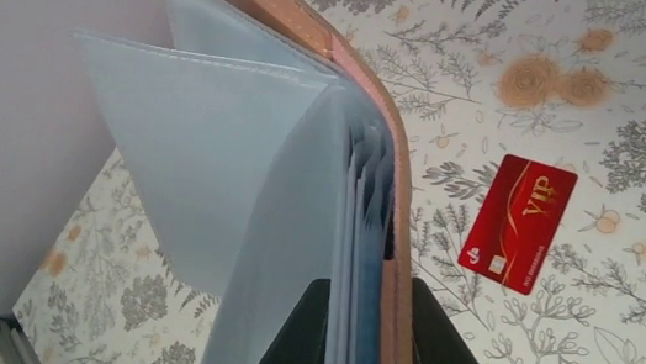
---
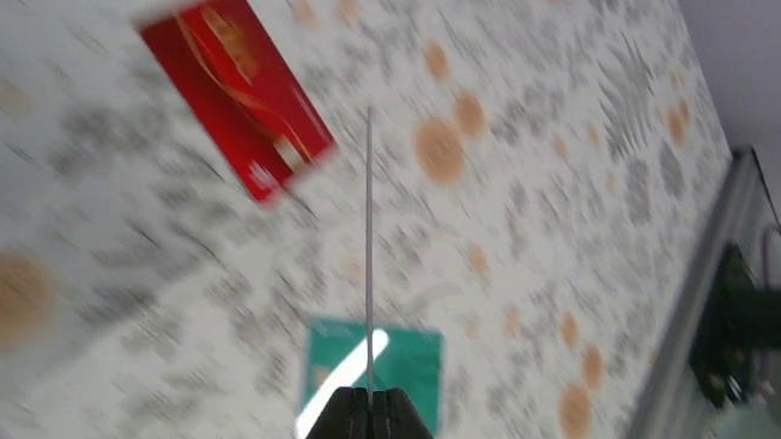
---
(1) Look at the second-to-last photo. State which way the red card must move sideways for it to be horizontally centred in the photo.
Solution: Left
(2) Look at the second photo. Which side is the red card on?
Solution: Left
